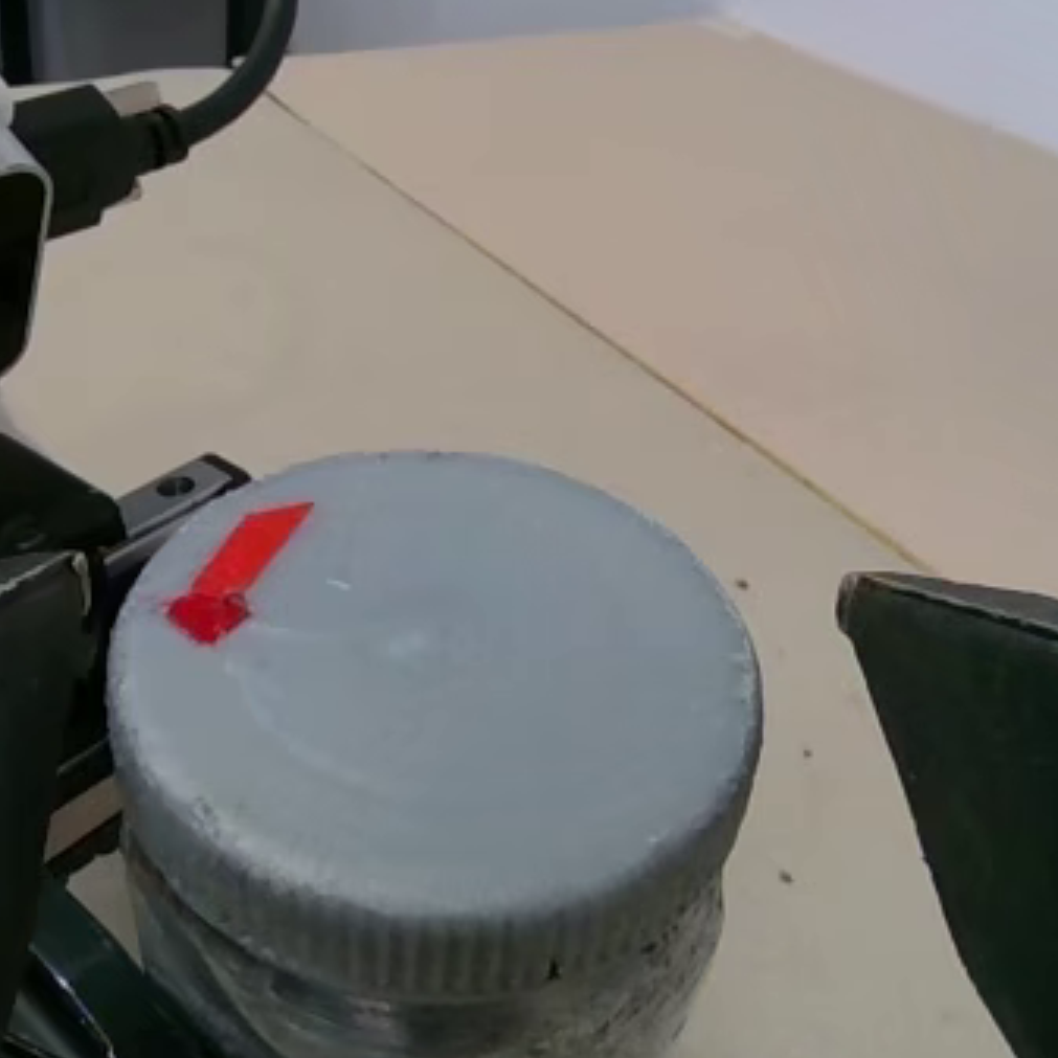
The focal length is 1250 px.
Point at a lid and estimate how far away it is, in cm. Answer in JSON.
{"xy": [441, 695], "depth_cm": 9.2}
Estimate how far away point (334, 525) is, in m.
0.105
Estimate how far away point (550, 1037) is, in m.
0.090
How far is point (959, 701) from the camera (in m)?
0.086
